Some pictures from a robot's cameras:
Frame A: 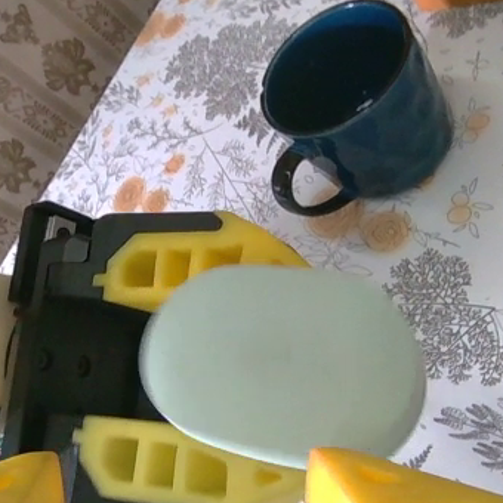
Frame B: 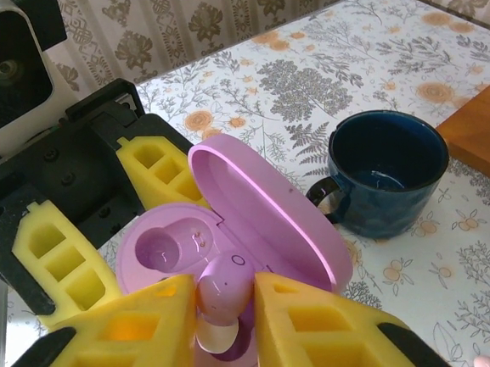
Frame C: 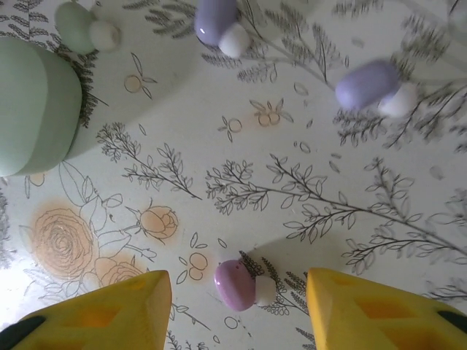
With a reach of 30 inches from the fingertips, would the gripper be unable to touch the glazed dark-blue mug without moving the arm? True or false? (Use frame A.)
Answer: false
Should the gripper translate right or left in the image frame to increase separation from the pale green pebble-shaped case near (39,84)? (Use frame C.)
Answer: right
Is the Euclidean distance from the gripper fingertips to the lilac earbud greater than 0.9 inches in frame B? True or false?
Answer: false
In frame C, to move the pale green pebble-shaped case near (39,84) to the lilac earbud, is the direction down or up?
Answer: up
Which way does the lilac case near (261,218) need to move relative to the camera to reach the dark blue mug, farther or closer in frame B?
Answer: farther
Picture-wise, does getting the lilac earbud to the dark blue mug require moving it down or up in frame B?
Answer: up
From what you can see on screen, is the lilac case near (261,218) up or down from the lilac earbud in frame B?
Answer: up
